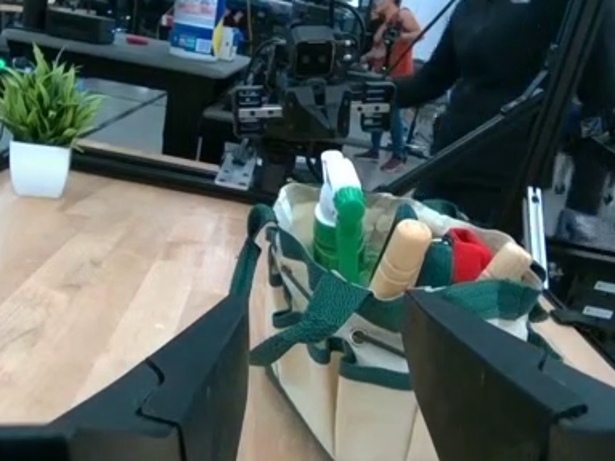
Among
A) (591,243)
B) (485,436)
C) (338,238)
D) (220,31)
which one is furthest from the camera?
(220,31)

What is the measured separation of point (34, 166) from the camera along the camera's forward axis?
0.591 meters

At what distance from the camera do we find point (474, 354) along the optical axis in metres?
0.077

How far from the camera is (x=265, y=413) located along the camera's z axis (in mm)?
355

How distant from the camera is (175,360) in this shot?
2.91 inches

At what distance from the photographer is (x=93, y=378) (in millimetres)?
349

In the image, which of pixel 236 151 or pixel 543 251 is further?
pixel 236 151

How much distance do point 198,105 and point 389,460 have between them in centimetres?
90.9

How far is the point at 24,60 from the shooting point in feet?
3.362

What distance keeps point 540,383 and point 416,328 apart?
3.2 cm

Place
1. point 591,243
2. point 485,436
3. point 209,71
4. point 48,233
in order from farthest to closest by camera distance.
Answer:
point 209,71 → point 591,243 → point 48,233 → point 485,436

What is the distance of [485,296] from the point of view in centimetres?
26.2

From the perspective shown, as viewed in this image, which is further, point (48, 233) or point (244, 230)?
point (244, 230)

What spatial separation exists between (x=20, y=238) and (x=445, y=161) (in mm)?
560

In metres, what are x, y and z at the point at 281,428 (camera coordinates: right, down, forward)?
(-0.018, 0.130, 0.346)

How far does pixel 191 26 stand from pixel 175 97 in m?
0.172

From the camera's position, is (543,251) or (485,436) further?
(543,251)

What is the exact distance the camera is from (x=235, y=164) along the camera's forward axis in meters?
0.841

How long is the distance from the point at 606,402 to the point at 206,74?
3.450 ft

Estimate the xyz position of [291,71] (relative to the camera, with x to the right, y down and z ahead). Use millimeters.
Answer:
(-19, -178, 577)

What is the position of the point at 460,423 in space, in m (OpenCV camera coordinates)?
(0.023, 0.030, 0.083)

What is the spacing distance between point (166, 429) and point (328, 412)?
254mm

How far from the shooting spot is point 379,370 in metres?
0.258
